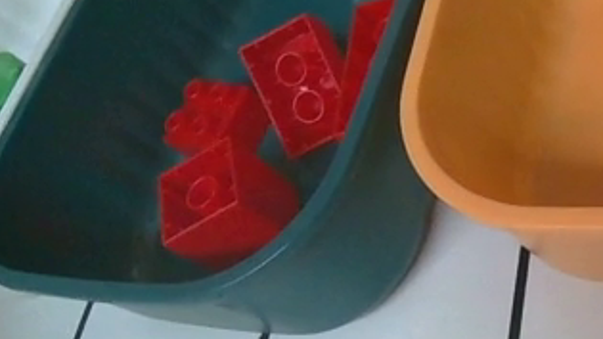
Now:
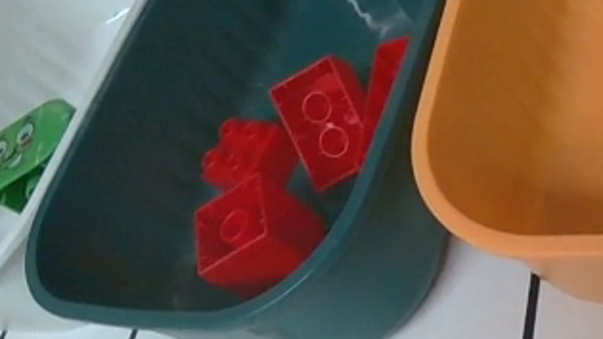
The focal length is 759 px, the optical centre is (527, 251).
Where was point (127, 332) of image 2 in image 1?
[81, 304]
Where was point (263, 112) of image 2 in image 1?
[231, 73]
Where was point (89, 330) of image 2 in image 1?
[39, 302]
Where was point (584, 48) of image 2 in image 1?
[577, 14]
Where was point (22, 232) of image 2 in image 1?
out of view
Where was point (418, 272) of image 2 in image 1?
[400, 246]
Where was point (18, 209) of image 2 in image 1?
out of view
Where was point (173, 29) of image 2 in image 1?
out of view
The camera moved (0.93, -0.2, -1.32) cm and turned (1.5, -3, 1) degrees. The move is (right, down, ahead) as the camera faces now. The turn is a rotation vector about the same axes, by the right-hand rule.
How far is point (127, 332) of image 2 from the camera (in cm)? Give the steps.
In image 1: (81, 304)
Lens distortion: small
Corrected for the turn = (81, 304) rotated by (-1.5, 3, -1) degrees = (133, 329)
Parallax in x = 133 - 127 = 6 px, too small to triangulate
Depth ~ 34.5 cm
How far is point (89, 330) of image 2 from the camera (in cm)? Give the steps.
In image 1: (39, 302)
Lens distortion: too large to triangulate
Depth ~ 35.6 cm
